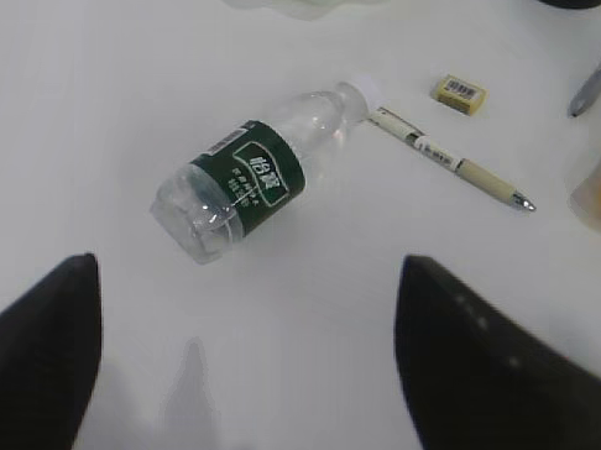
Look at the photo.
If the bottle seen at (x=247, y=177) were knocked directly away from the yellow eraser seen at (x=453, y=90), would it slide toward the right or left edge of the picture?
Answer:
left
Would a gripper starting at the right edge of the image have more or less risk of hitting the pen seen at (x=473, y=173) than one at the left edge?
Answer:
more
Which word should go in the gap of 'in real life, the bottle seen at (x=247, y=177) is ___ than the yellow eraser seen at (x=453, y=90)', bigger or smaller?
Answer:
bigger
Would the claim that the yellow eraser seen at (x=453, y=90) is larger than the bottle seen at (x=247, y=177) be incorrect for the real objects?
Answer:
yes
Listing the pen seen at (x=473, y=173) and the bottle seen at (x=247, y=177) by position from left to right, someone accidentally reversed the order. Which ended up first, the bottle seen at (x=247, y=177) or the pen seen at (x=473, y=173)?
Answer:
the pen
